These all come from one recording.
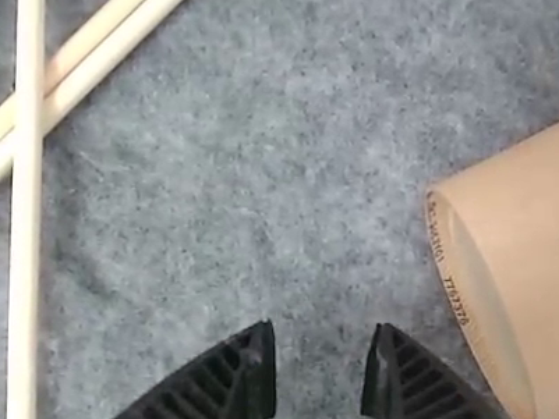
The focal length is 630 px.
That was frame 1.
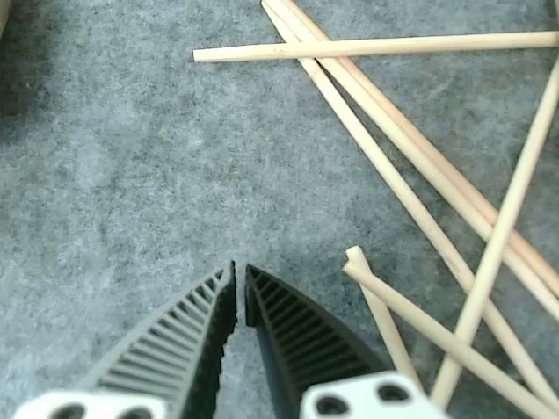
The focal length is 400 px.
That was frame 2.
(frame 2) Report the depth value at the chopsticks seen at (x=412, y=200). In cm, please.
I'd estimate 14.4 centimeters.

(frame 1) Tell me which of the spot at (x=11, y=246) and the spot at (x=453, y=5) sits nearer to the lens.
Going with the spot at (x=11, y=246).

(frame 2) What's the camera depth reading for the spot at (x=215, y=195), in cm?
15.8 centimeters.

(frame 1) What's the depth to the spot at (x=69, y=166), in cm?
About 15.4 centimeters.

